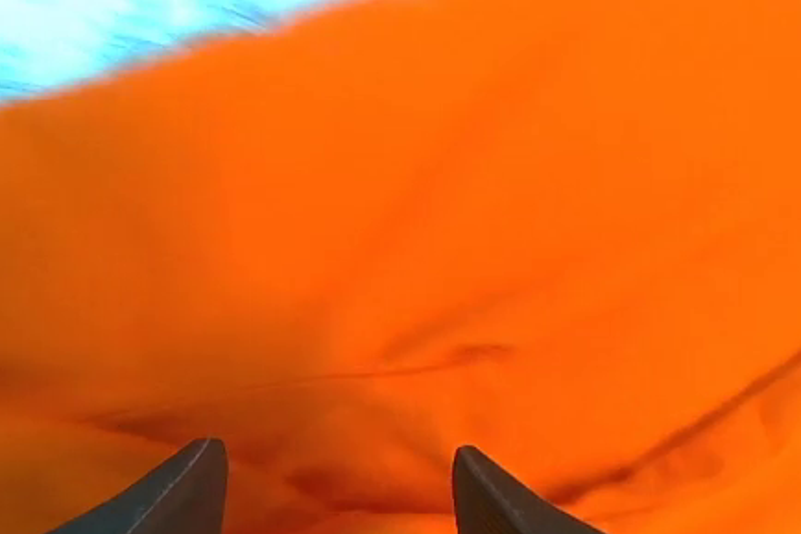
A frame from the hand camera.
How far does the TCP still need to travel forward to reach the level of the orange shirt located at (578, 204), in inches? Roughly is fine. approximately 3 inches
